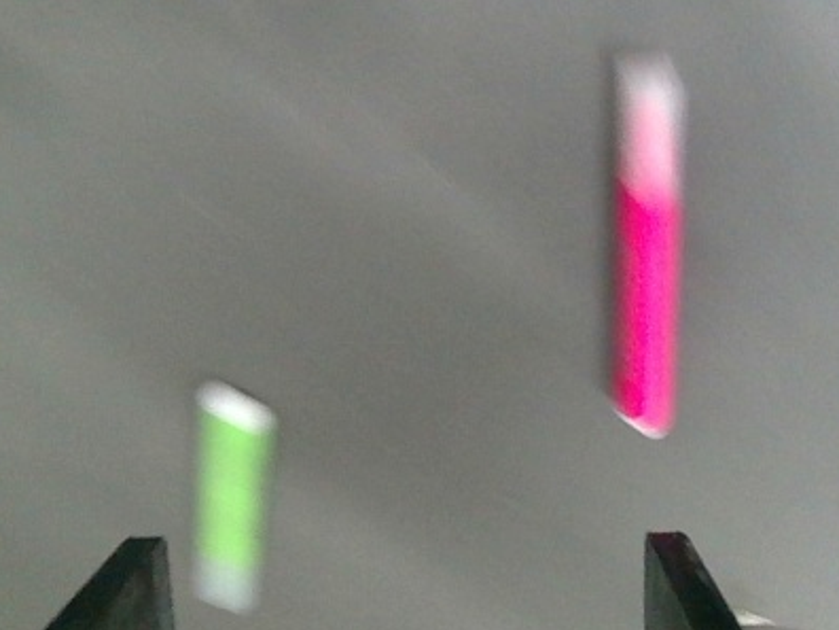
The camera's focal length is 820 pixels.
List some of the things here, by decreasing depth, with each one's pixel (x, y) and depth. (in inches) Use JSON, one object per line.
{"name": "green marker", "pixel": [236, 429], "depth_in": 13.3}
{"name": "pink marker", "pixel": [651, 98], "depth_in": 9.4}

